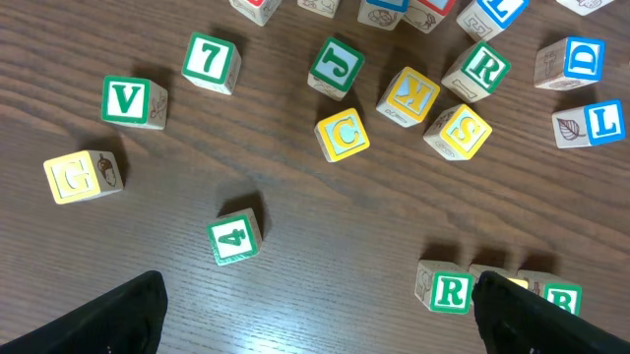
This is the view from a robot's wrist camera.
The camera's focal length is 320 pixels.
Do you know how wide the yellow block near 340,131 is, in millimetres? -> 32
